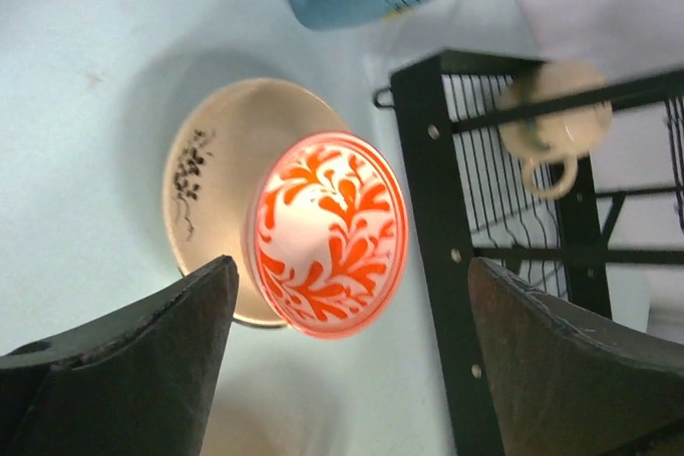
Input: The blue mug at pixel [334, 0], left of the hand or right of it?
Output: left
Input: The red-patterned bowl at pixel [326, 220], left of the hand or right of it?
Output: left
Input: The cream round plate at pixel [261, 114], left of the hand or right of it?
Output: left
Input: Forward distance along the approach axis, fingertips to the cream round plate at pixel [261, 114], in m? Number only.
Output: 0.138
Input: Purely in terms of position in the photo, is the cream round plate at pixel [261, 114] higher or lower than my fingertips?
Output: higher
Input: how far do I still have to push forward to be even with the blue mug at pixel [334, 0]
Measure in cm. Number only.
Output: 20.1
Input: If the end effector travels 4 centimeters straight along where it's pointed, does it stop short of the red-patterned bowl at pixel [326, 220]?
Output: yes
